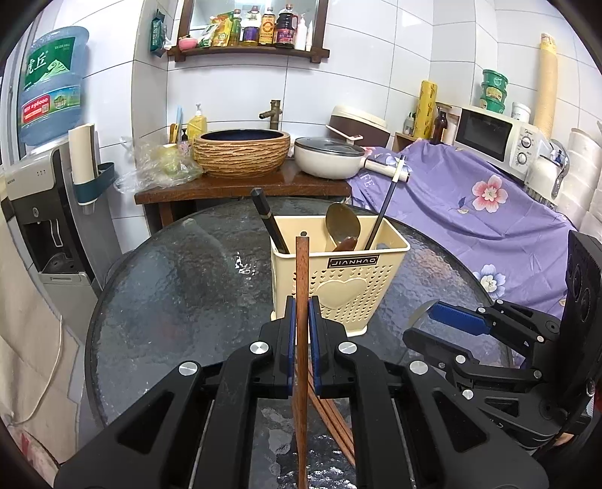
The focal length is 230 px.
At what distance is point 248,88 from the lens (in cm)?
91.6

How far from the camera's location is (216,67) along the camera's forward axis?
81.0cm

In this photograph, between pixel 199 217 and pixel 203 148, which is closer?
pixel 199 217

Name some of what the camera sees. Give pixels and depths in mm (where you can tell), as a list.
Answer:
- glass desk [181,293]
- cream basket [339,286]: 232 mm

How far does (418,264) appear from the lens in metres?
0.469

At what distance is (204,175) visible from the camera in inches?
31.57

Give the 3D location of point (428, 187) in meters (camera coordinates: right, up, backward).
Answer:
(0.505, 0.220, -0.798)

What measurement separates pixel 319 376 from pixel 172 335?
11.36 inches

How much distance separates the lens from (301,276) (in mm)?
114

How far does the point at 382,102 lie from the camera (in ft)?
3.580

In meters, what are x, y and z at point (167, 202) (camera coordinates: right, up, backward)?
(-0.465, 0.142, -0.707)

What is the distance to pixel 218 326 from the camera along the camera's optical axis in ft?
0.978

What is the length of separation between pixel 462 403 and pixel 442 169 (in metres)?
1.095

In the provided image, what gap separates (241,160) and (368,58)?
945 millimetres

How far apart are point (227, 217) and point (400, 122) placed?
47.72 inches

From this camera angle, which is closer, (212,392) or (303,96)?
(212,392)

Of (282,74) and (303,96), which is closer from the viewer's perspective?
(282,74)

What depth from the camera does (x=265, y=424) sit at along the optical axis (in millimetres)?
193
